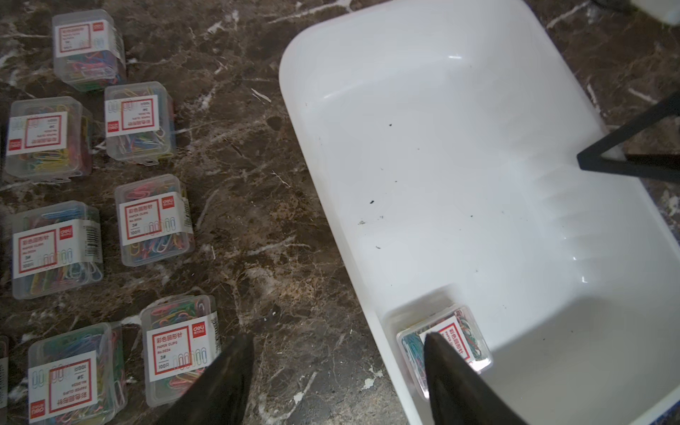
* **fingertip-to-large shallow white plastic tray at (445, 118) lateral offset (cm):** right by 12.1
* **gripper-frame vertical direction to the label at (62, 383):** down
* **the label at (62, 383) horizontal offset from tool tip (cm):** left by 20.6
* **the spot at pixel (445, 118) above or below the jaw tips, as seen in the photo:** above
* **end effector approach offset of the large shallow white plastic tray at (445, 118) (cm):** 22.2
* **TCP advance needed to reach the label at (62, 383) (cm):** 4.2
